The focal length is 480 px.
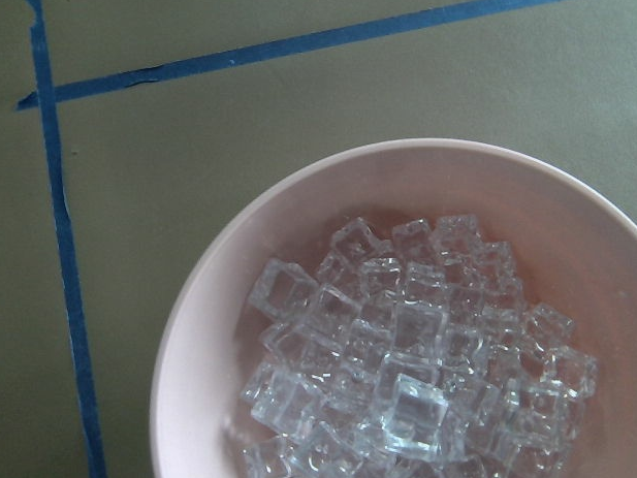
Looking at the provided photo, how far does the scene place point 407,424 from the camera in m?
0.213

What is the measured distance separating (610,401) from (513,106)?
0.165 m

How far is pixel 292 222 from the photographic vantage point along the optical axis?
0.678 ft

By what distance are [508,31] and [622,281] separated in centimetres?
16.8

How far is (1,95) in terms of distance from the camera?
11.44 inches

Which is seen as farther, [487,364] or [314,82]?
[314,82]

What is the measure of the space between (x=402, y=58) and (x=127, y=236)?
194 millimetres

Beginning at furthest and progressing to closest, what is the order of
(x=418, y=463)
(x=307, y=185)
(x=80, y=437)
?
(x=80, y=437)
(x=418, y=463)
(x=307, y=185)

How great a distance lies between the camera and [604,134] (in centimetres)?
27.6

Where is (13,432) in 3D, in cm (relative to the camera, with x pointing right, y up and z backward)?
(-17.6, -11.2, -27.6)

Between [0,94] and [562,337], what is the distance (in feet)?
1.128

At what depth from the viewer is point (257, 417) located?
0.217m

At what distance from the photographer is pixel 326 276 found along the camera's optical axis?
0.237 m

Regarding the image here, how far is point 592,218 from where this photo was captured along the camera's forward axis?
0.590 feet

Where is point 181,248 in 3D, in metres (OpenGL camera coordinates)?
(-0.080, -0.005, -0.280)

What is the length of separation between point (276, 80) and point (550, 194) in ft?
0.564

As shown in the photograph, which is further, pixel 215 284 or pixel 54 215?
pixel 54 215

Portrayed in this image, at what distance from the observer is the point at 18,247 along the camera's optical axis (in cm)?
28.3

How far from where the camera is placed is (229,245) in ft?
0.599

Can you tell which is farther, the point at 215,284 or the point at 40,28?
the point at 40,28

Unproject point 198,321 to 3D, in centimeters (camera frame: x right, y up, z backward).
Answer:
(-4.8, -3.3, -19.1)

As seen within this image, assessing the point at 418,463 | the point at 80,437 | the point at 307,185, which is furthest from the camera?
the point at 80,437

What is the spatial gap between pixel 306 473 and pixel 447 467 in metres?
0.065
